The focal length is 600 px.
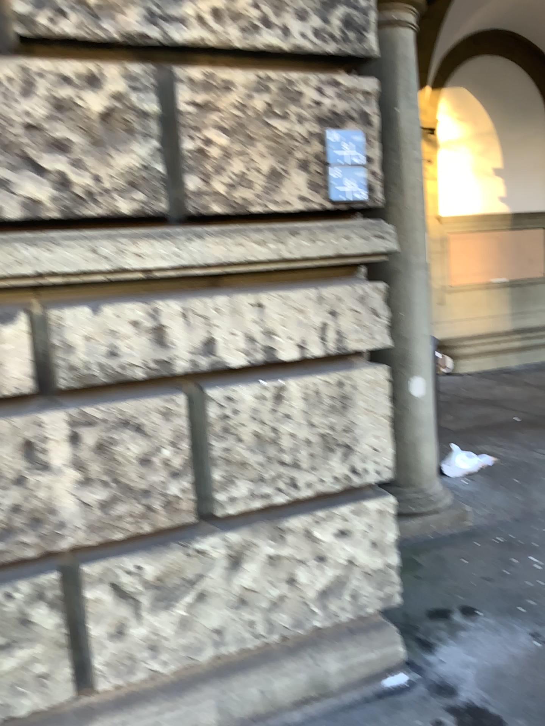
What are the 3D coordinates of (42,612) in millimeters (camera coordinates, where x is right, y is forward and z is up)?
(-713, 1873, -803)

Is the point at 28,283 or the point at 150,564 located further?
the point at 150,564

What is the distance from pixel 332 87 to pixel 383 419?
120 centimetres

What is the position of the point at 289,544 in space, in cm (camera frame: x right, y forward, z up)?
(7, 216, -68)

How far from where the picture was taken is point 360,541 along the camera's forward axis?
225 cm

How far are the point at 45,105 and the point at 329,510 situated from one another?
64.1 inches

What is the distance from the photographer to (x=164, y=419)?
1951mm

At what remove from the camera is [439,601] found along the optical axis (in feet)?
9.40

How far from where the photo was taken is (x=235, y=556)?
2.09 m

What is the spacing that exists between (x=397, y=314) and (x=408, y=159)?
0.88 metres

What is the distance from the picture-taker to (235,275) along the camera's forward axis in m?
2.02

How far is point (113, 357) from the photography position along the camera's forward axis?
6.14 ft

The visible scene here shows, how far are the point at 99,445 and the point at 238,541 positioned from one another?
0.60 metres

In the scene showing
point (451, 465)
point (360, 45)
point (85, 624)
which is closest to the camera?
point (85, 624)

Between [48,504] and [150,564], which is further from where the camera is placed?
[150,564]

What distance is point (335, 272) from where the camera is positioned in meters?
2.17

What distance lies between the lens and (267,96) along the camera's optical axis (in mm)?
1971

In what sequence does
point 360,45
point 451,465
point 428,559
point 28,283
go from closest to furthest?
point 28,283 < point 360,45 < point 428,559 < point 451,465

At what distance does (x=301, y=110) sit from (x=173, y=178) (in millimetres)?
505

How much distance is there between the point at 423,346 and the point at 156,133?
7.43 feet

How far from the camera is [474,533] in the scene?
3594 mm

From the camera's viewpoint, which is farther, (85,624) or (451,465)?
(451,465)

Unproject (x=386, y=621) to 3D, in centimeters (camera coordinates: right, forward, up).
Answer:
(50, 264, -117)
